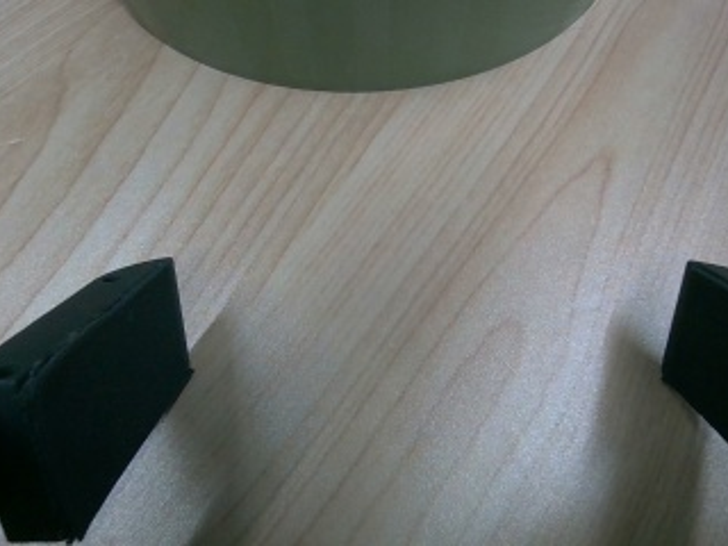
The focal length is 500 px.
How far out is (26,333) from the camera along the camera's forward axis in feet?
0.21

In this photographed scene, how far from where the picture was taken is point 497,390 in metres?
0.09

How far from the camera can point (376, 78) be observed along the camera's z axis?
120 millimetres

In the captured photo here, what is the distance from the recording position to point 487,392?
9.3 centimetres

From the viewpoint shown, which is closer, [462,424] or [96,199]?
[462,424]

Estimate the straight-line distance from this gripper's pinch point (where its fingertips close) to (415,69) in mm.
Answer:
57

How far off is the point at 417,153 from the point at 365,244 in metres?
0.03

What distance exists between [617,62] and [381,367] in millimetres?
101

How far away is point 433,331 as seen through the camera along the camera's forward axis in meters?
0.10

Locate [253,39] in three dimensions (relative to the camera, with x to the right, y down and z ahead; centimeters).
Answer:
(-2.5, -5.3, 11.4)

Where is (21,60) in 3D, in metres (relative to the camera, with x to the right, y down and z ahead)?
(-0.090, -0.056, 0.133)

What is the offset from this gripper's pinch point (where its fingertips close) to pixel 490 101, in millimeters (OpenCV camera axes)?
(17, -50, 8)

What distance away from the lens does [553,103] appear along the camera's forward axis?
0.12 metres

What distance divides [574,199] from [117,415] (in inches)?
3.85

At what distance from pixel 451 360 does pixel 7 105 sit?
0.12 metres

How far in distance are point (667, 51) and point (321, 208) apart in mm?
102

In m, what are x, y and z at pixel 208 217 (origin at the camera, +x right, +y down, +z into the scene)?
(-0.034, -0.012, 0.111)

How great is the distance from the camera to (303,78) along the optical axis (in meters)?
0.12

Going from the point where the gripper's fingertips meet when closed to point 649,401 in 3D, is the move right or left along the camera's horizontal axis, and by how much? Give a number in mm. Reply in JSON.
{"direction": "right", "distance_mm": 40}

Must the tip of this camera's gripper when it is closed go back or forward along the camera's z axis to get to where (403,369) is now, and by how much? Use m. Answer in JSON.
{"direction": "back", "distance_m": 0.018}

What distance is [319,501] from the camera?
3.39 inches

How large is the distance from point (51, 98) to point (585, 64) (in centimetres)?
13.7

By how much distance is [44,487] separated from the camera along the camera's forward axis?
5.8cm

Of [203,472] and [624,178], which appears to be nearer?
[203,472]
